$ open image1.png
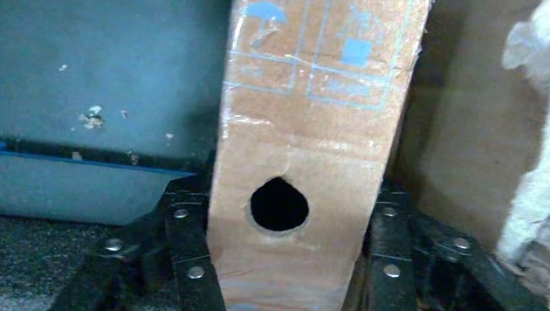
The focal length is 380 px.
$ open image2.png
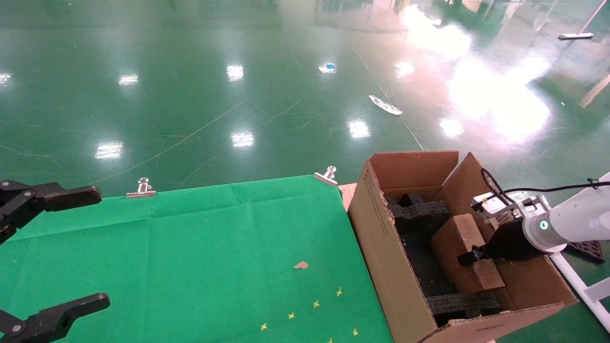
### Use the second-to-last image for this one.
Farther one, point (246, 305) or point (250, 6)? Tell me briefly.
point (246, 305)

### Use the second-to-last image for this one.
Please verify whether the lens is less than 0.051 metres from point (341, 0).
No.

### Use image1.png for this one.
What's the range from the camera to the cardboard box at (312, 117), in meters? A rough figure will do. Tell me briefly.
Roughly 0.10 metres.

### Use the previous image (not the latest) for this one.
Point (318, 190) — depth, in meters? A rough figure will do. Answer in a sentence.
The depth is 0.11 metres.

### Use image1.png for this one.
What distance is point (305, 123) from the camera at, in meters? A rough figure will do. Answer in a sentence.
Point (305, 123) sits about 0.10 metres away.

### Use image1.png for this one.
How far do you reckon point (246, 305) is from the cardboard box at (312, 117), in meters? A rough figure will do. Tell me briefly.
Around 0.06 metres.

